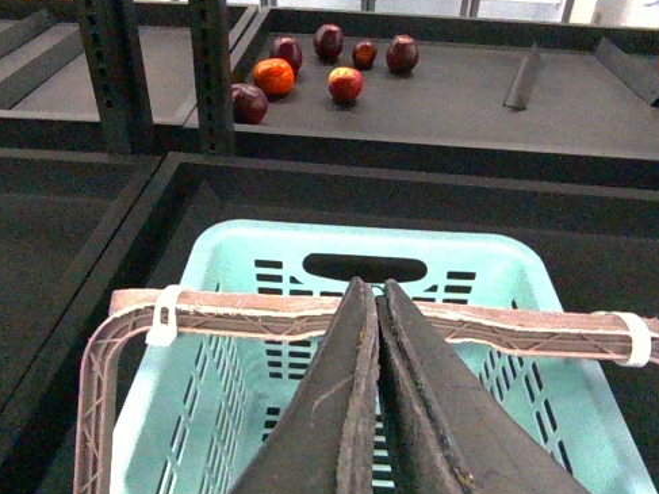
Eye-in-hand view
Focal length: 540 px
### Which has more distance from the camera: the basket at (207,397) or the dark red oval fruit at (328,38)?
The dark red oval fruit

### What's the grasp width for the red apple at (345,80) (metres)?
0.07 metres

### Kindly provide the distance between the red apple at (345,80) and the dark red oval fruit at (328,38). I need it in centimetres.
29 centimetres

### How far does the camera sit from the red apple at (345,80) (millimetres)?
1172 millimetres

